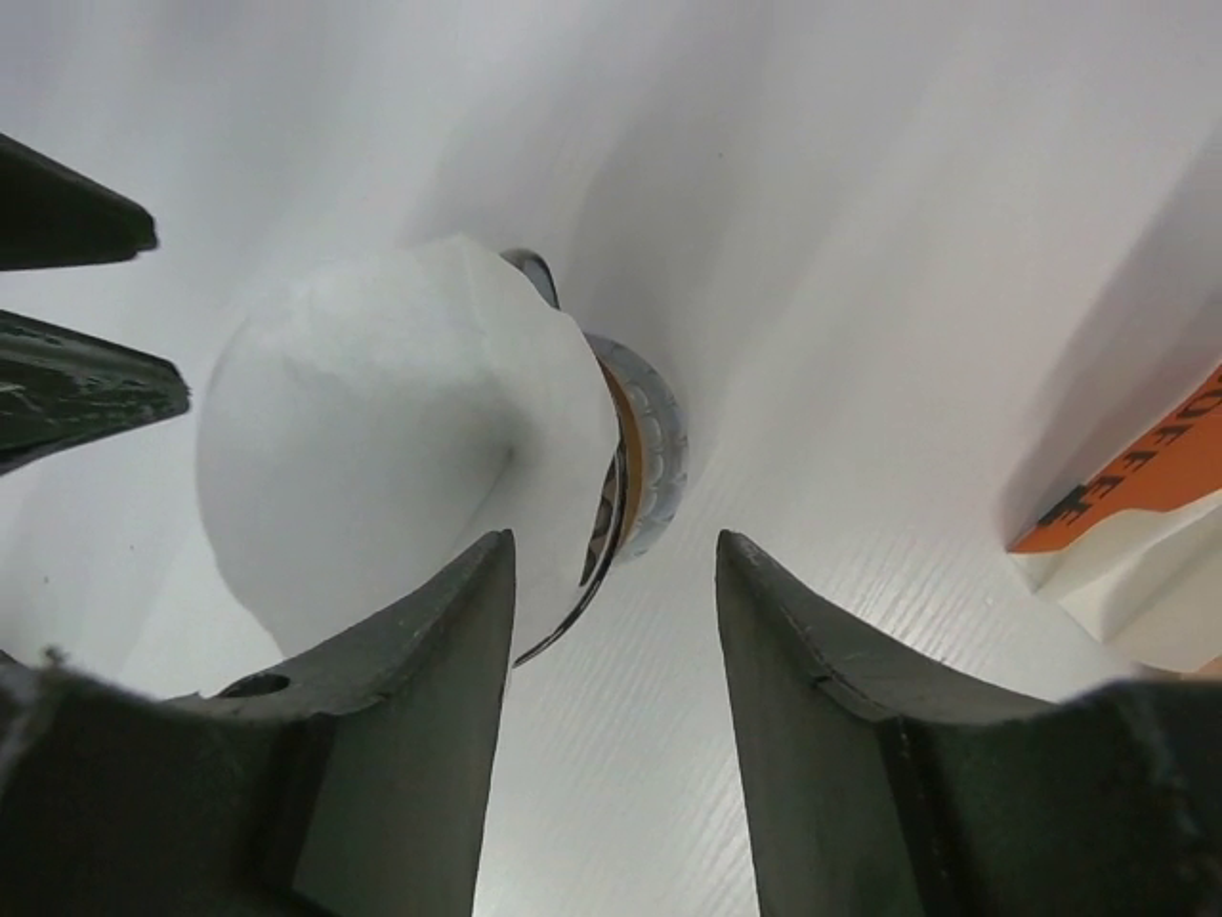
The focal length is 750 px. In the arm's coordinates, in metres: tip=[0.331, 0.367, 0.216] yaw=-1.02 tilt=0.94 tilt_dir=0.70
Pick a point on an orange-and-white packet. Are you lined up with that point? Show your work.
Orange-and-white packet: pixel (1127, 553)
Spot straight below the gripper: (701, 514)
Error right in the picture ≈ 0.150 m
Error up in the picture ≈ -0.010 m
Picture right, in the arm's axes = (cos(yaw), sin(yaw)) = (cos(-1.02), sin(-1.02)) = (0.523, -0.852)
Picture up, in the arm's axes = (-sin(yaw), cos(yaw)) = (0.852, 0.523)
Move = error right × picture right + error up × picture up = 0.150 × (0.523, -0.852) + (-0.010) × (0.852, 0.523) = (0.070, -0.133) m
Goal = tip + move = (0.331, 0.367) + (0.070, -0.133) = (0.401, 0.234) m
Length of the move = √(0.070² + (-0.133)²) = 0.150 m
Lined up (within 0.02 m)? 0.150 ≥ 0.02, so no
